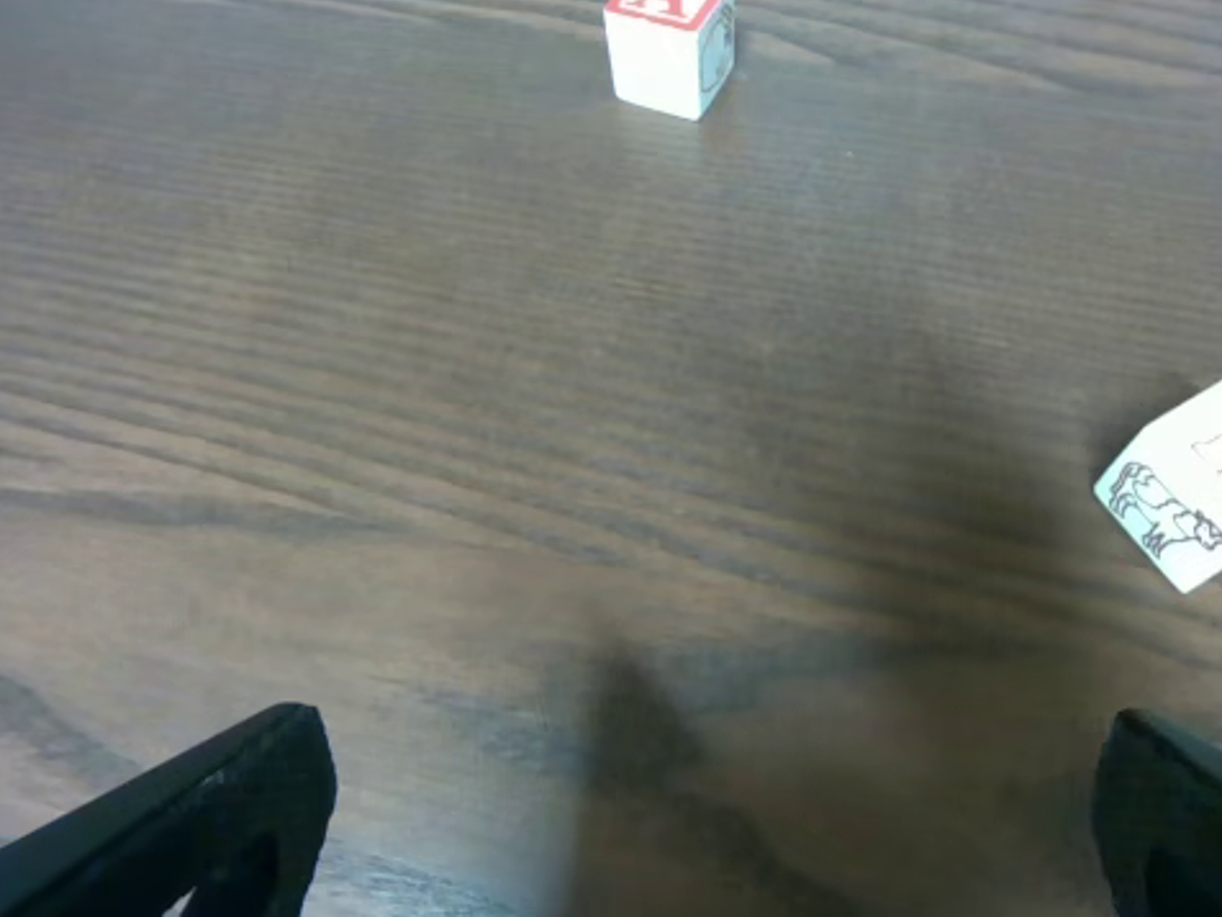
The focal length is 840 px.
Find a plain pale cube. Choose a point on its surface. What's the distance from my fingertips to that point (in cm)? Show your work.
Where the fingertips would meet: pixel (694, 752), depth ≈ 9.5 cm
Plain pale cube: pixel (650, 73), depth ≈ 25.1 cm
Ahead = object depth − fingertip depth = 25.1 − 9.5 = 15.6 cm
Right of the fingertips ≈ -1.5 cm
Down from the fingertips ≈ -15.0 cm
Straight-line distance = √(ahead² + right² + down²) = √(15.6² + (-1.5)² + (-15.0)²) = 21.7 cm
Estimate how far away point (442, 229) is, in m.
0.242
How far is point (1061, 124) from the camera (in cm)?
25.5
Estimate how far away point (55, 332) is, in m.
0.227
